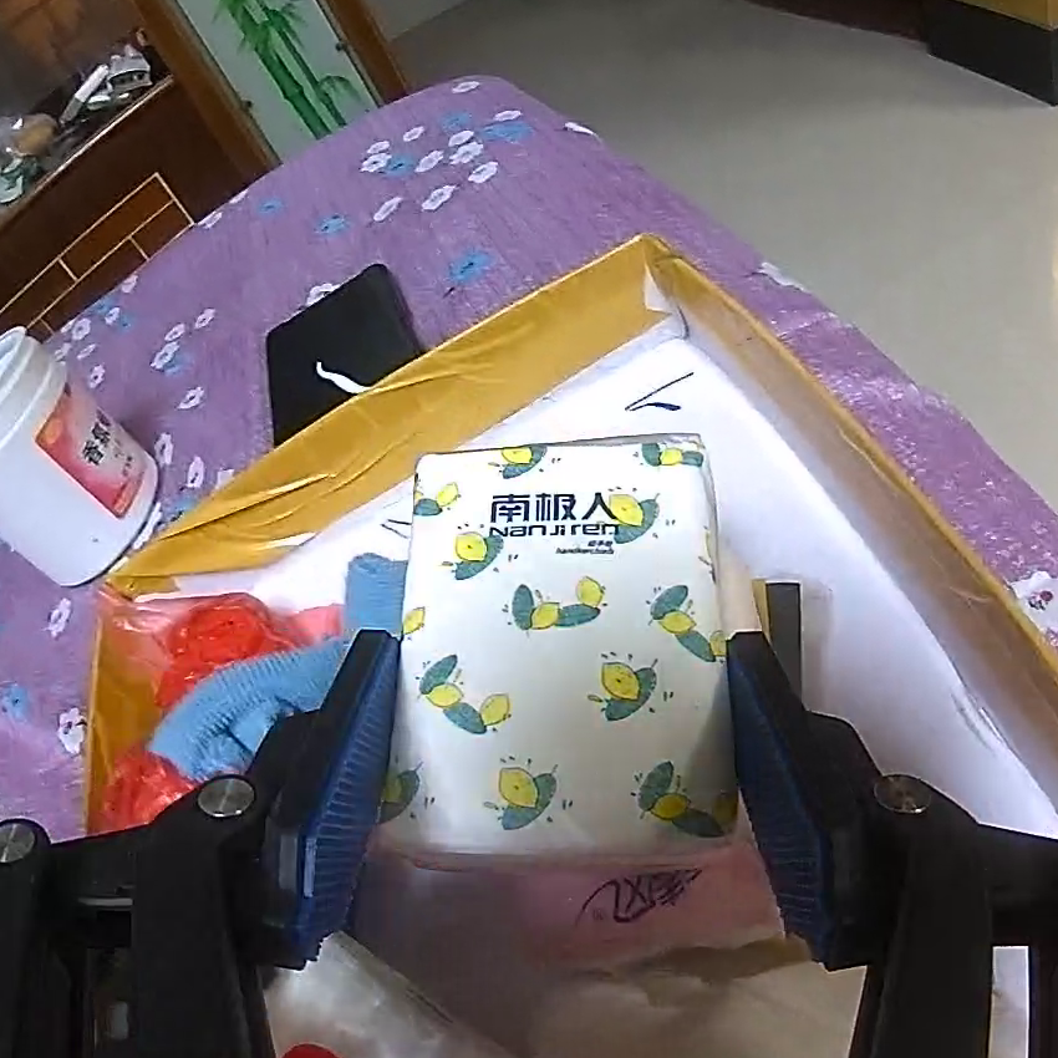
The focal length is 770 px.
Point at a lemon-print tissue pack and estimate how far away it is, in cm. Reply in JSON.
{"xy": [564, 649], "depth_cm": 11.1}
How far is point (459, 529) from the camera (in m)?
0.125
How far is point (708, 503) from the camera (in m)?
0.126
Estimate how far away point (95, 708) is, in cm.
20.4
